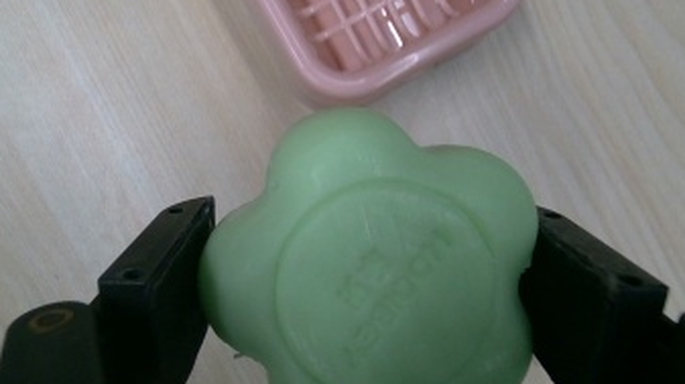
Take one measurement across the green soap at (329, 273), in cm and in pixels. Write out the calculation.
Actual size ≈ 5.7 cm
Edges: (202, 273), (519, 273)
Size in pixels = 519 - 202 = 317 px
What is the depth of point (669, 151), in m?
0.187
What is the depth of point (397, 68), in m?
0.143
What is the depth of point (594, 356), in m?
0.067
